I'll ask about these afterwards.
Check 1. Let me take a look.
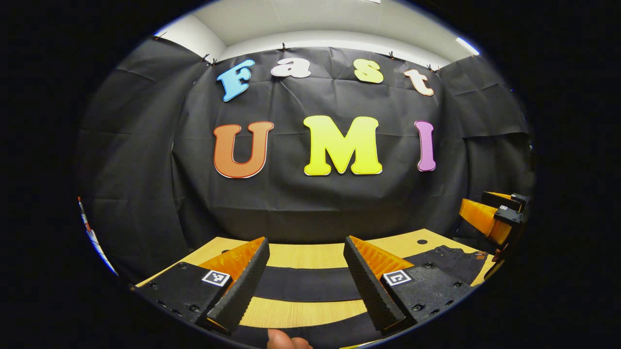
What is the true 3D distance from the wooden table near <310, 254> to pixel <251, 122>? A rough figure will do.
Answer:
703 millimeters
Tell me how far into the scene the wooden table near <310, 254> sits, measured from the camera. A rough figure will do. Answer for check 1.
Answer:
539 millimeters
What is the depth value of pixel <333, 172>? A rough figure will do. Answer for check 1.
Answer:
623 millimeters
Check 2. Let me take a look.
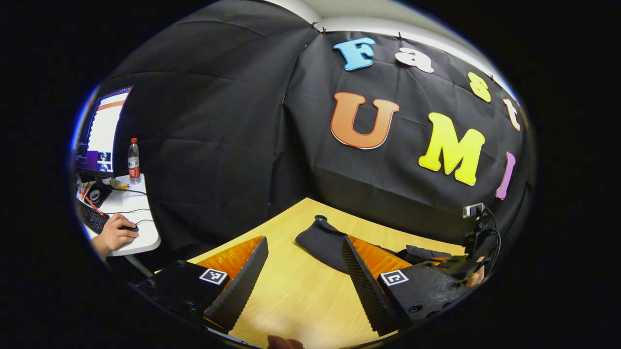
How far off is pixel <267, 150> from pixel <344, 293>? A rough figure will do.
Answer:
823 millimeters
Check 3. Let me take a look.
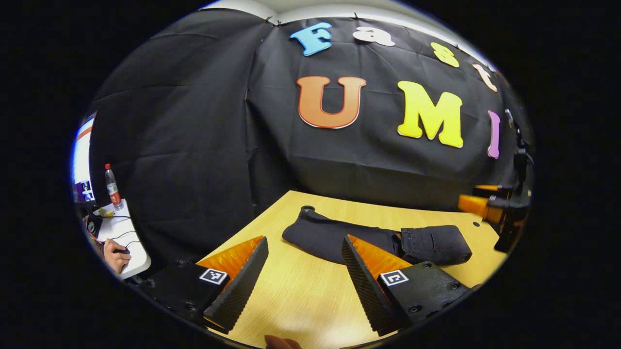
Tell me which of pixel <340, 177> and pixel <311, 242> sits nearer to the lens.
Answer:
pixel <311, 242>
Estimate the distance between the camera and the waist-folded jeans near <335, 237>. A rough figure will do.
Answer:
399 millimeters
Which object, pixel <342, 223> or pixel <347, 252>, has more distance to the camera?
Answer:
pixel <342, 223>
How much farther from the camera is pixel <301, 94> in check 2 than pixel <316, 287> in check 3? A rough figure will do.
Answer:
517 millimeters
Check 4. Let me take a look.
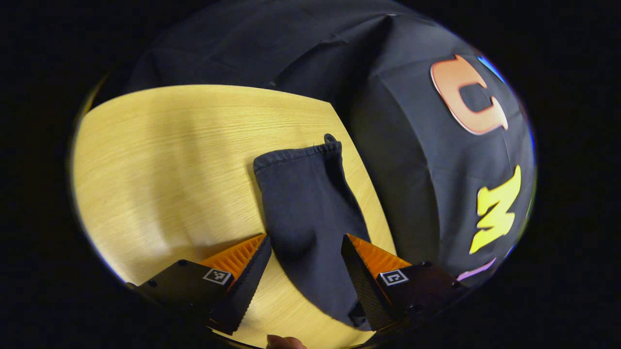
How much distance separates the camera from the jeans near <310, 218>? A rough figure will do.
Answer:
193 millimeters
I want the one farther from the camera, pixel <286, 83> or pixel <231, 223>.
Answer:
pixel <286, 83>
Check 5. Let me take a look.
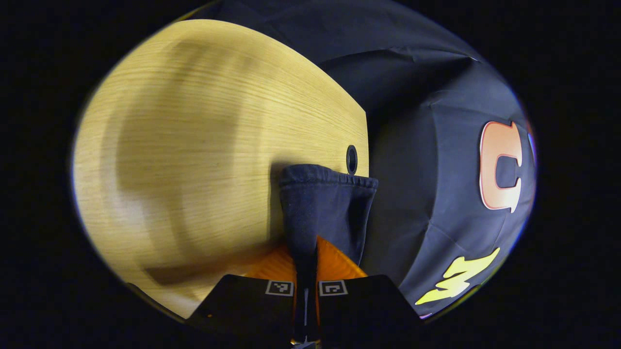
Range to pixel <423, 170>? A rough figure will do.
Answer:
341 millimeters
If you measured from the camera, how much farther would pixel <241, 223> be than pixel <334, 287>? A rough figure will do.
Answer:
49 millimeters
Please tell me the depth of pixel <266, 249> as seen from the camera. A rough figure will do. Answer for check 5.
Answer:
125 millimeters
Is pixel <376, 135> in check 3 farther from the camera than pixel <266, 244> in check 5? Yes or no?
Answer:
yes
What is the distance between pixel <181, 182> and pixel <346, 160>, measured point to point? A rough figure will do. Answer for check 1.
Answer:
836 millimeters
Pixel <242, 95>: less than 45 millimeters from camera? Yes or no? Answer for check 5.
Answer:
no
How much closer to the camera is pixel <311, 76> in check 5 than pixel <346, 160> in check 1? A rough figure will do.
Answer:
455 millimeters
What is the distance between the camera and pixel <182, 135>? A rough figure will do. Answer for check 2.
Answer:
494 millimeters
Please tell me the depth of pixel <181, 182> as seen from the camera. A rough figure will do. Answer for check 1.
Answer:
618 millimeters
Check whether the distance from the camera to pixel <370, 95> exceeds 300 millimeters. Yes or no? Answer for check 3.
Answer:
yes
